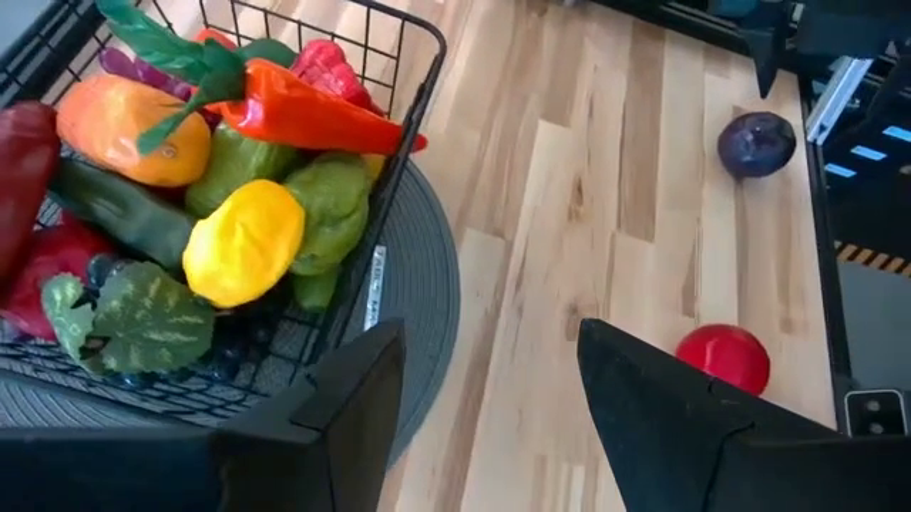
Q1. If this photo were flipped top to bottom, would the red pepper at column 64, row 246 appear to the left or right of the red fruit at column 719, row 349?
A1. left

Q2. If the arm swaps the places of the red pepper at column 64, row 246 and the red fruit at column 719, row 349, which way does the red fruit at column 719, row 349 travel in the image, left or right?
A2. left

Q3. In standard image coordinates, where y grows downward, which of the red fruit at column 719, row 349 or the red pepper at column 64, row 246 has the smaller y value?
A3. the red pepper

